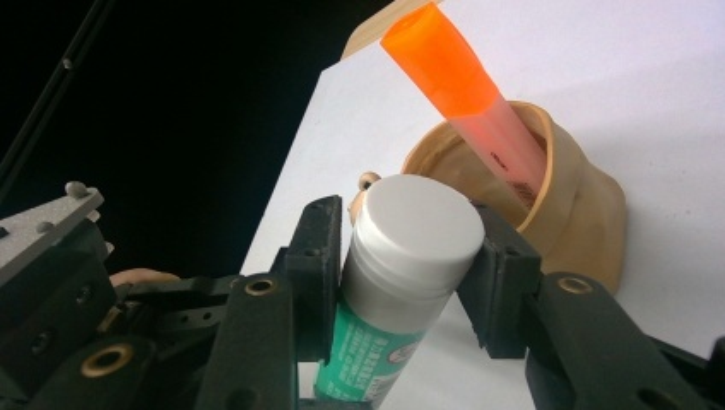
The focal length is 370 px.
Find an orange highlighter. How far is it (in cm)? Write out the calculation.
Location: (424, 43)
Edge pixels: (452, 124), (495, 87)
Size in pixels = √((495 − 452)² + (124 − 87)²) = 57 px
Real size ≈ 2.0 cm
Distance = focal length × real size / size in pixels = 370 × 2.0 / 57 = 13.0 cm
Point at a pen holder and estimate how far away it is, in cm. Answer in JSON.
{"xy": [571, 226], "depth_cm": 12.7}
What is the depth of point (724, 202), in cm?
14.1
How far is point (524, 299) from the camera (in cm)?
7.1
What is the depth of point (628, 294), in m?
0.15
